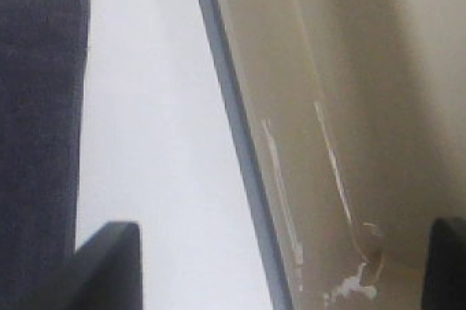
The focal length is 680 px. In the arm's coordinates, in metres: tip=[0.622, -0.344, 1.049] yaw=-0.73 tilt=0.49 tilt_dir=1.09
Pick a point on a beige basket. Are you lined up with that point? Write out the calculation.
Beige basket: at (459, 33)
Going straight down, the gripper lands at: (331, 197)
Error right in the image ≈ 0.074 m
Error up in the image ≈ 0.093 m
Image right, in the arm's axes = (cos(yaw), sin(yaw)) = (cos(-0.73), sin(-0.73)) = (0.745, -0.667)
Image up, in the arm's axes = (-sin(yaw), cos(yaw)) = (0.667, 0.745)
Move = error right × image right + error up × image up = 0.074 × (0.745, -0.667) + 0.093 × (0.667, 0.745) = (0.117, 0.020) m
Target = tip + move = (0.622, -0.344) + (0.117, 0.020) = (0.739, -0.324) m
Length of the move = √(0.117² + 0.020²) = 0.119 m
Lined up (within 0.02 m)? 0.119 ≥ 0.02, so no
